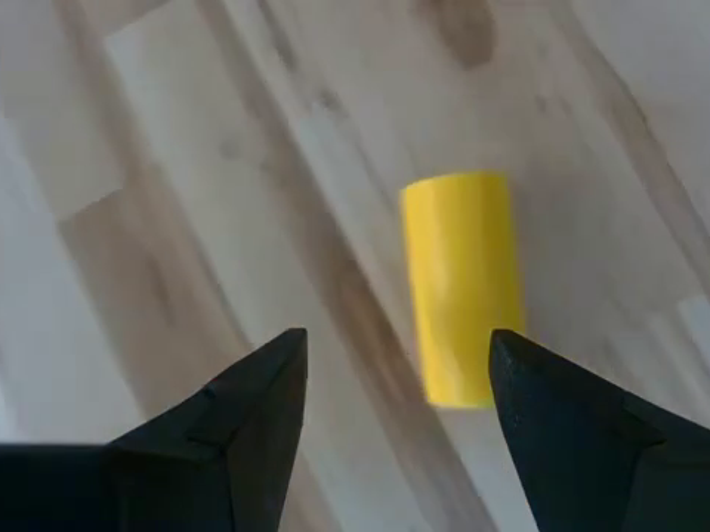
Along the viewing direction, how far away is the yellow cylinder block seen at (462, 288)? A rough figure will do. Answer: The yellow cylinder block seen at (462, 288) sits about 12 cm away.
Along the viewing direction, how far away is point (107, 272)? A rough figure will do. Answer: Point (107, 272) sits about 16 cm away.
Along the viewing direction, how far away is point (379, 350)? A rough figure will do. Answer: Point (379, 350) sits about 15 cm away.
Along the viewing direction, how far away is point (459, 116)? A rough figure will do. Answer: Point (459, 116) sits about 15 cm away.
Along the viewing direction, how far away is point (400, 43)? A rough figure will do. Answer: Point (400, 43) sits about 15 cm away.
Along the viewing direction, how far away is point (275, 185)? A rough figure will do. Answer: Point (275, 185) sits about 16 cm away.
